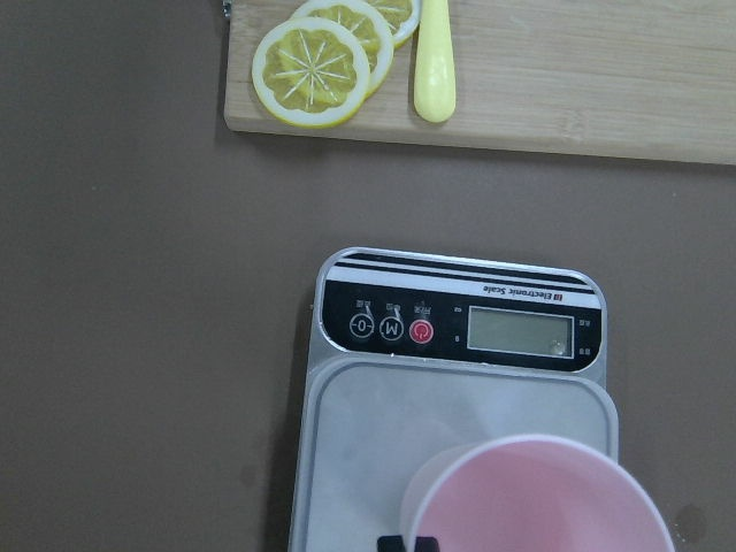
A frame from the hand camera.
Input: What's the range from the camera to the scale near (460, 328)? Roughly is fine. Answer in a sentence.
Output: The scale near (460, 328) sits 26 cm from the camera.
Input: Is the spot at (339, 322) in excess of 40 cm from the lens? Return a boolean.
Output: false
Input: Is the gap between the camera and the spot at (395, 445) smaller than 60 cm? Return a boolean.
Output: true
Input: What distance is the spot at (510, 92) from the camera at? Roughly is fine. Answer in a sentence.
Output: Seen from the camera, the spot at (510, 92) lies at a depth of 29 cm.
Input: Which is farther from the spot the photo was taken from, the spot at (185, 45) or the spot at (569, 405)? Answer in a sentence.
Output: Between the spot at (185, 45) and the spot at (569, 405), the greater distance from the camera belongs to the spot at (185, 45).
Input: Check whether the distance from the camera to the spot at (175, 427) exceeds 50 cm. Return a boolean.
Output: false
